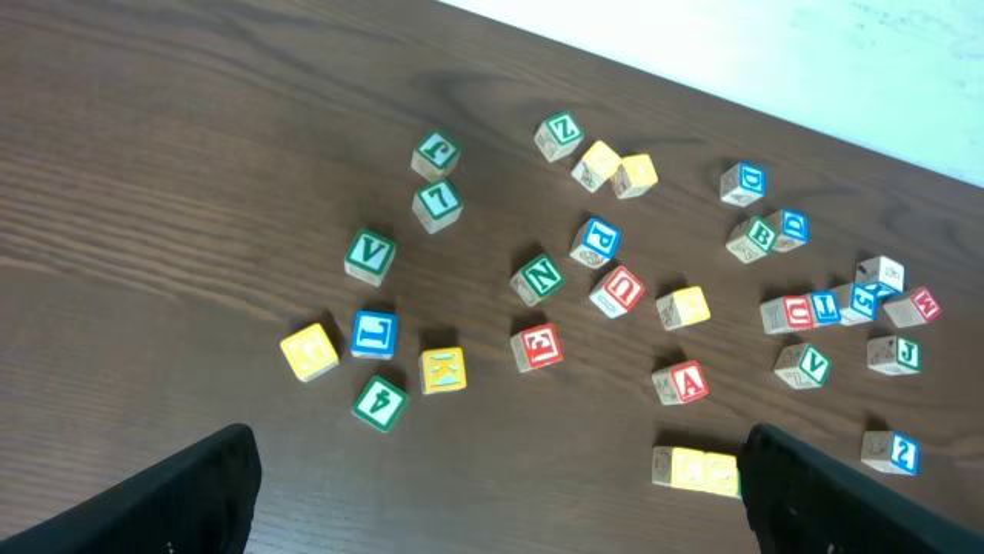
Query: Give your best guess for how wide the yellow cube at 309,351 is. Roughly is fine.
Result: ~3 cm.
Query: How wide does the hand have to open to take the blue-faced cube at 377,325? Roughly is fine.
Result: ~3 cm.
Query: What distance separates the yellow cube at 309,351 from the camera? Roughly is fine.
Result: ~35 cm.
